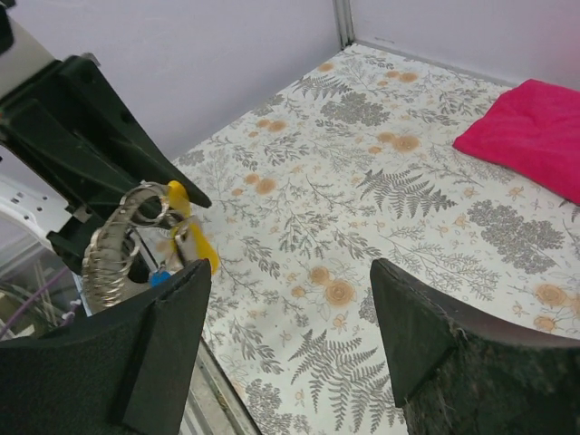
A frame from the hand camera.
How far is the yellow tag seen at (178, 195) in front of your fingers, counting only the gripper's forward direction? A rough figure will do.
3 inches
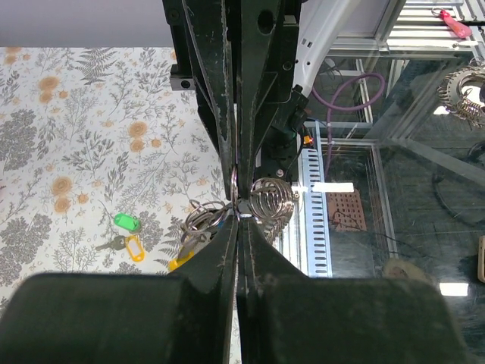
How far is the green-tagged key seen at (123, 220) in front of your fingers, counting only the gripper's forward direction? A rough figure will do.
8 inches
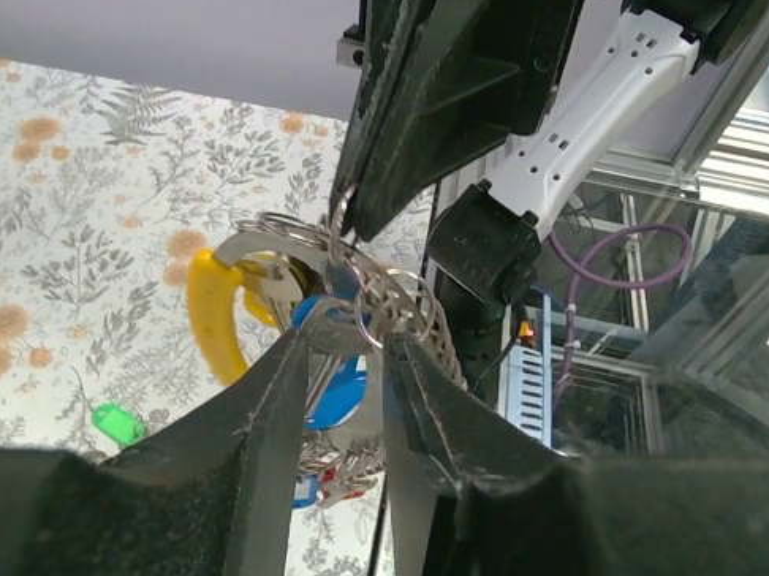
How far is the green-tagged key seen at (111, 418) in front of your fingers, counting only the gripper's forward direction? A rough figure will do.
6 inches
